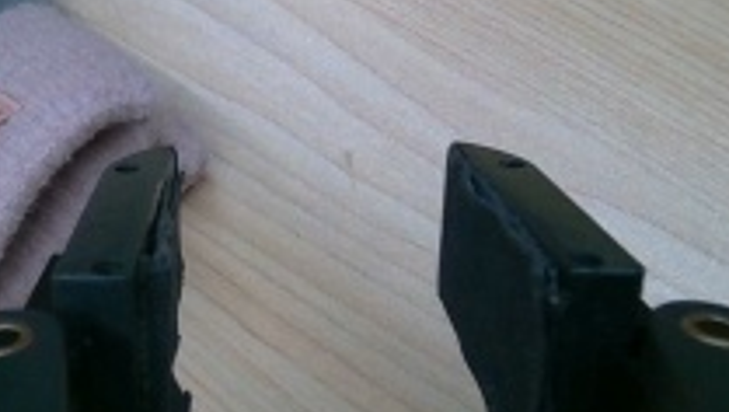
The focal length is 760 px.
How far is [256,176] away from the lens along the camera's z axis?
7.33 inches

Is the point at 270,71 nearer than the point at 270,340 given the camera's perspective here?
No

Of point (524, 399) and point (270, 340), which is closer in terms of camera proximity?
point (524, 399)

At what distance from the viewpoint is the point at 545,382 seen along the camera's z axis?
7.7 cm

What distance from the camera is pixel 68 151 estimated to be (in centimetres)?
14.3

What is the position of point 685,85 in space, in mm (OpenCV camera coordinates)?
(77, -30, 197)

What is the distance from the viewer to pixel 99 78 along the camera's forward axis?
0.495 ft

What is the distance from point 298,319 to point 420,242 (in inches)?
1.32

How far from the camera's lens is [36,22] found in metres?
0.161

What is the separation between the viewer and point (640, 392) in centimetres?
7.5

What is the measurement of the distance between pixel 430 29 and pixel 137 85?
0.082 meters

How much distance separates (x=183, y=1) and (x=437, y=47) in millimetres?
70

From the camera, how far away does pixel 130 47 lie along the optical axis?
0.197m

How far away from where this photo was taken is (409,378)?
171 millimetres

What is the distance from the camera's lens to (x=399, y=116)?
192 mm

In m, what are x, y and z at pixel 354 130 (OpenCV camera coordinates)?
(-0.003, -0.019, 0.191)

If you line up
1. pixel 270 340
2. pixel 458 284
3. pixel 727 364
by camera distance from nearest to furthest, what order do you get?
pixel 727 364 < pixel 458 284 < pixel 270 340

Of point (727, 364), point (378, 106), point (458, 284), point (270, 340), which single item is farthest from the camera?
point (378, 106)

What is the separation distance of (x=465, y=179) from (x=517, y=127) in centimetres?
10.1

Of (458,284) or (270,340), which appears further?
(270,340)

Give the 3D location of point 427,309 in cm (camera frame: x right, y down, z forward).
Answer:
(1.3, 2.3, 17.7)

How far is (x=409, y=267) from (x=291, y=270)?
27 mm

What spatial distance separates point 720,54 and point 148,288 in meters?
0.172
